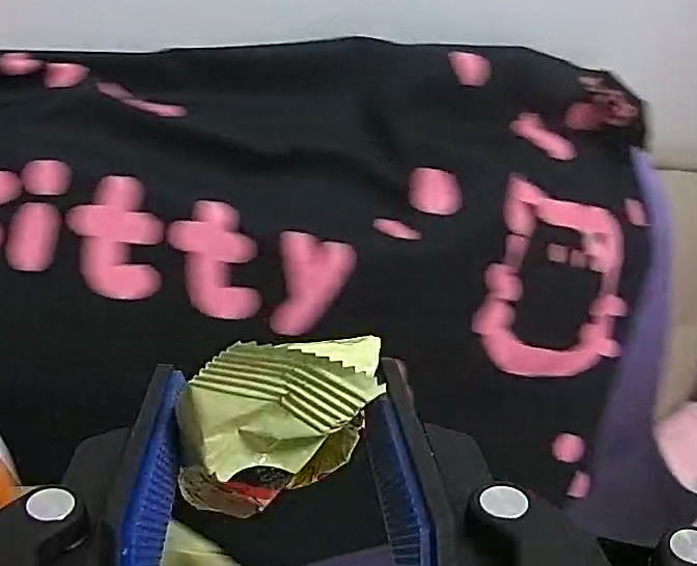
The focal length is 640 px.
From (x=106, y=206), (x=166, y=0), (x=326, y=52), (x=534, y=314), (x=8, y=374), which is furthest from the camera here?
(x=534, y=314)

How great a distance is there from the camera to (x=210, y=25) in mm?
460

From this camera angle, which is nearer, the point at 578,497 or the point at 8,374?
the point at 8,374

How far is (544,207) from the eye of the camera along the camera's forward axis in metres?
0.655

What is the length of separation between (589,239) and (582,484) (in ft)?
1.062

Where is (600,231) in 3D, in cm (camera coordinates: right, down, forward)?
(30.3, -5.6, 72.7)

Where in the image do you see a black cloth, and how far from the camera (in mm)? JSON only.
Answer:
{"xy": [171, 192], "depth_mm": 384}

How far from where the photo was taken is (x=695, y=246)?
3.602 ft

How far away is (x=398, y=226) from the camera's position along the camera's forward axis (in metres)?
0.500

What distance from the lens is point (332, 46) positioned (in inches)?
20.33

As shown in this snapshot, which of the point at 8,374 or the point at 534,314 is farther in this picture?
the point at 534,314

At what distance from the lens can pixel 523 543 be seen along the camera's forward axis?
2.90 inches

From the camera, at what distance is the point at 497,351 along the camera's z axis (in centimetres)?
61.0

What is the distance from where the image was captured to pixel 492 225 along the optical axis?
22.53 inches

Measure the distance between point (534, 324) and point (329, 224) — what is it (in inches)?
11.86

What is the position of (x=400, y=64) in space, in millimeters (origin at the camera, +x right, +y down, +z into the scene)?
(49, -192, 544)

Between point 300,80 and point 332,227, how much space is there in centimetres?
13.4

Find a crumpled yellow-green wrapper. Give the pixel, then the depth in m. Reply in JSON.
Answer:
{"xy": [275, 409], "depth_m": 0.114}

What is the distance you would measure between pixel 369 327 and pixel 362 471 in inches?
5.60
